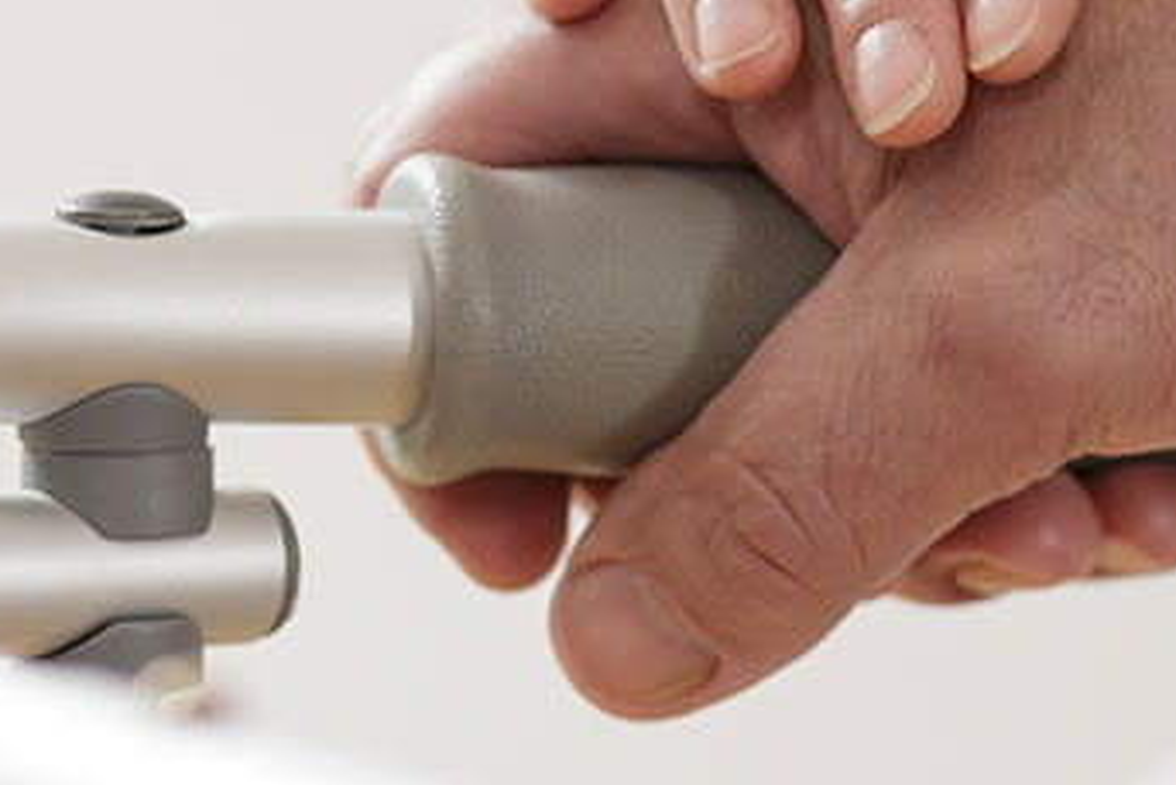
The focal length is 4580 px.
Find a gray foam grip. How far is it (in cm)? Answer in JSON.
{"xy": [598, 313], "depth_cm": 64.5}
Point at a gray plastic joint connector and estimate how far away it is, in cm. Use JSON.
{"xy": [125, 464], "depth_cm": 60.5}
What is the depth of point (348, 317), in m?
0.625
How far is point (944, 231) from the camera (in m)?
0.661
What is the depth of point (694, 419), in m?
0.656
